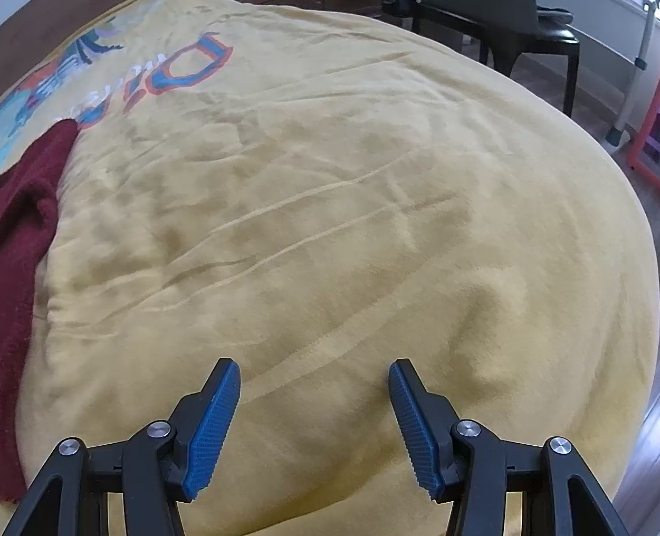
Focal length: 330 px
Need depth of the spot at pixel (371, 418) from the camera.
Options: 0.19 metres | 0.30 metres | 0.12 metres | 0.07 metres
0.12 metres
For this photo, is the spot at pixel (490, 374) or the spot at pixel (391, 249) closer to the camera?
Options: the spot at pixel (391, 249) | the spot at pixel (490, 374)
the spot at pixel (490, 374)
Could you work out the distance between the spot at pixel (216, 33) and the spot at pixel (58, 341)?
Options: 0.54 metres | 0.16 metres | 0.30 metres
0.54 metres
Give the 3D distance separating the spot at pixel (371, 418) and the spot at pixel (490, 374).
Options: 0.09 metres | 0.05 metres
0.05 metres
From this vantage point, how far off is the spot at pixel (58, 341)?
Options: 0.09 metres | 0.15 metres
0.15 metres
